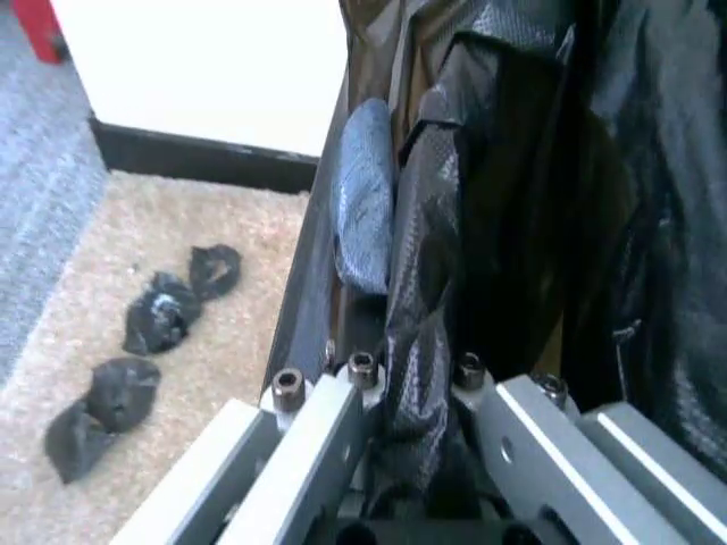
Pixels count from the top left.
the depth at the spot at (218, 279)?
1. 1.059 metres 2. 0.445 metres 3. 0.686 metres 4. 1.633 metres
2.

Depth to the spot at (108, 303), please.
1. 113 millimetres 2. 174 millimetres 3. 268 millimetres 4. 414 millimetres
4.

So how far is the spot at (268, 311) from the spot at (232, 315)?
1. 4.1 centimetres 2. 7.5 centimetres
1.

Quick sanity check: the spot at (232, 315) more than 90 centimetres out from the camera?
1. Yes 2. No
2.

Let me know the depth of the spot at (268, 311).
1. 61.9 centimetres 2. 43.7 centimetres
2.

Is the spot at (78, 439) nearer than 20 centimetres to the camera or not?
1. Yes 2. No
2.

